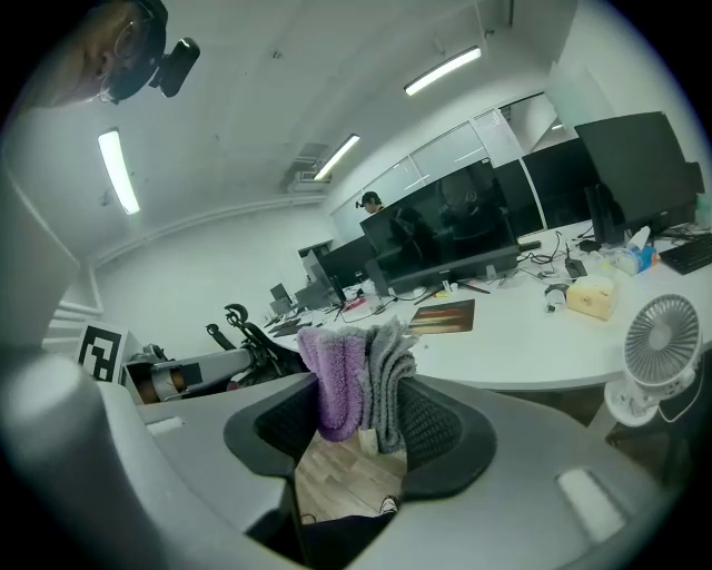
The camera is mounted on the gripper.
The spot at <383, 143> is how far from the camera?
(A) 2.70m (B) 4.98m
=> A
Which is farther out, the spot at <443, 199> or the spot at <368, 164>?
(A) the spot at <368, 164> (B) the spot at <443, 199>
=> A
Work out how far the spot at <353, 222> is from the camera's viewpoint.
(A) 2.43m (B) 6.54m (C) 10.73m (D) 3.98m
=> D
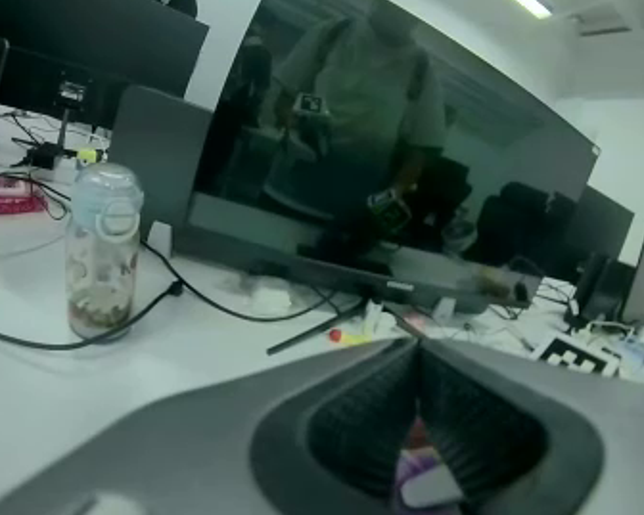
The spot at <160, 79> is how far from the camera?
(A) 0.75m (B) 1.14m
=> A
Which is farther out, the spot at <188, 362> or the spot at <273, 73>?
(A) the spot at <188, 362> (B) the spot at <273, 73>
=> A
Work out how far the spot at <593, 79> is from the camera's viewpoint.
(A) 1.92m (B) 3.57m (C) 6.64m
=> A
